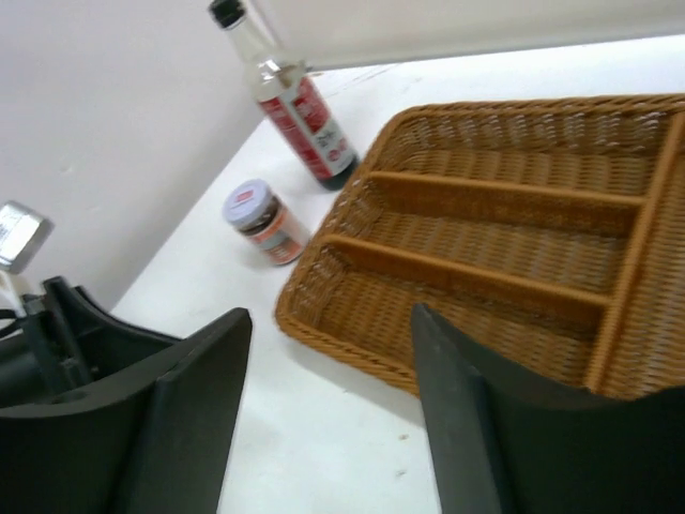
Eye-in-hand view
the short white-lidded red-labelled jar seen at (253, 209) forward separation from fingertips along the gripper's axis ... 25.7 cm
the wicker tray seen at (527, 218) horizontal offset from tool tip ... 16.9 cm to the right
the short white-lidded red-labelled jar seen at (253, 209) sideways distance from gripper ... 9.2 cm to the left
the wicker tray seen at (527, 218) along-axis offset from the gripper tips ... 18.6 cm
